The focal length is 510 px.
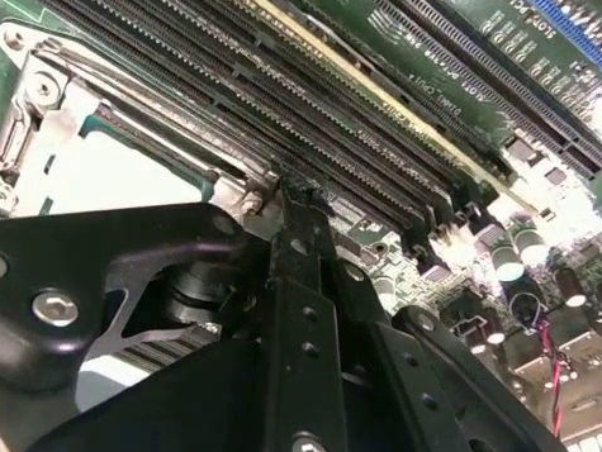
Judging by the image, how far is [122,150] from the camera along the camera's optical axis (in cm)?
14.2

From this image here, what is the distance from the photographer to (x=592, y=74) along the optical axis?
0.13 meters

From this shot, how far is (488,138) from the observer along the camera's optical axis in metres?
0.14

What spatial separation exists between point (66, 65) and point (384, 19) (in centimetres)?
8.4

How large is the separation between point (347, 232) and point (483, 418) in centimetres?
8.1

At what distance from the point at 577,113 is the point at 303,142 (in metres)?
0.07

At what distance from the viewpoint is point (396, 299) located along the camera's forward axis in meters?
0.18

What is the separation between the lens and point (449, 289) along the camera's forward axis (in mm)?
182

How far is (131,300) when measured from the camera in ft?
0.30

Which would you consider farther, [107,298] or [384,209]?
[384,209]

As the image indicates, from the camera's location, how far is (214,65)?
131 millimetres

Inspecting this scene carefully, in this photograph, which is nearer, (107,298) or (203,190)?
(107,298)

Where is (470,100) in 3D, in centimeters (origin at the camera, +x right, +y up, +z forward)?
(4.5, 3.3, 13.8)

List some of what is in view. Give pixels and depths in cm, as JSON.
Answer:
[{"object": "cpu", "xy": [105, 172], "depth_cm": 14.7}]

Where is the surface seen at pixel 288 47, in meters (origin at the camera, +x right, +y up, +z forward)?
(-0.003, 0.045, 0.128)

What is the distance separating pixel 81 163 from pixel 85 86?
0.02 meters

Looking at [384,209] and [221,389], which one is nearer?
[221,389]

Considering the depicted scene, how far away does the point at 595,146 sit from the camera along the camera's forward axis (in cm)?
13.4
